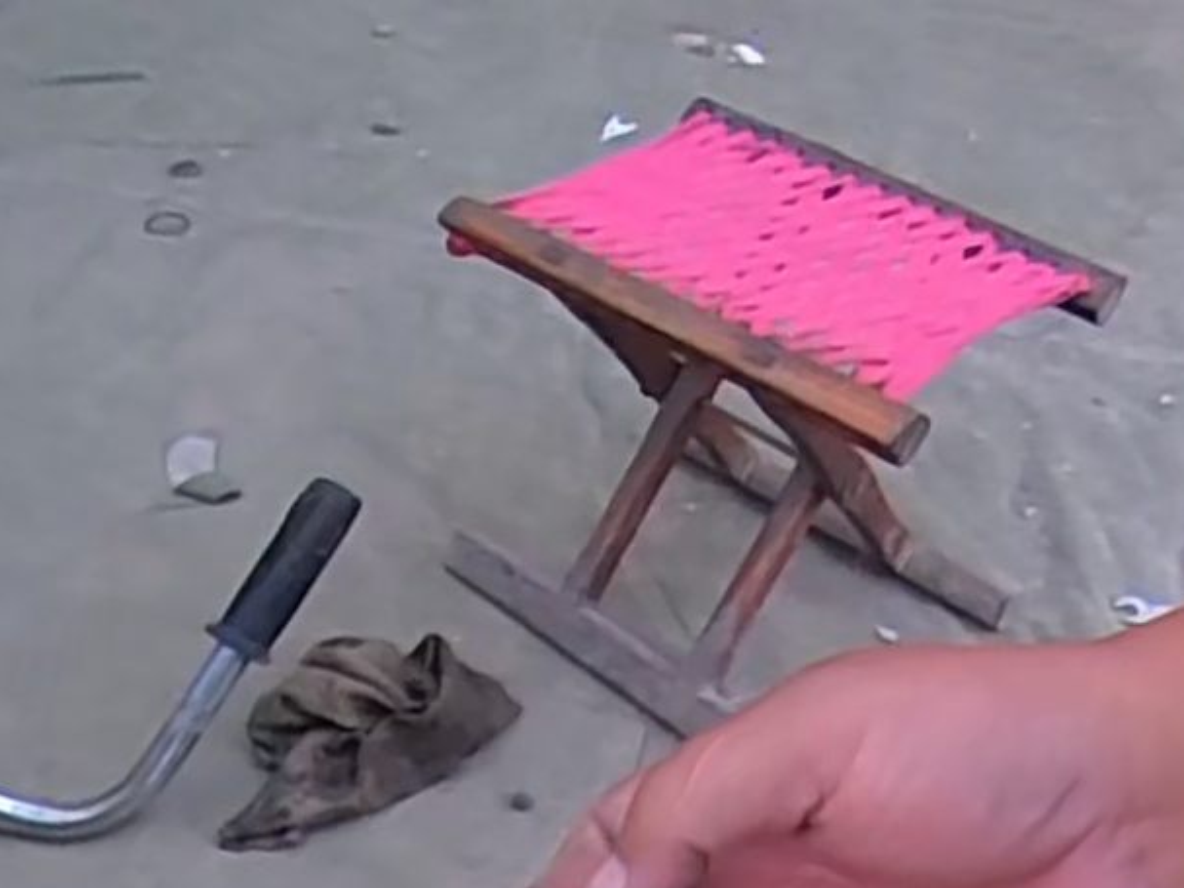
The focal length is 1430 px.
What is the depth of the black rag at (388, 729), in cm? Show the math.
Endpoints: (216, 841), (521, 706)
Real span ≈ 20.5 cm
Span in the image = sqrt((521 - 216)^2 + (841 - 706)^2) = 334 px
Distance = focal length * real span / span in the image = 1430 * 20.5 / 334 = 87.8 cm
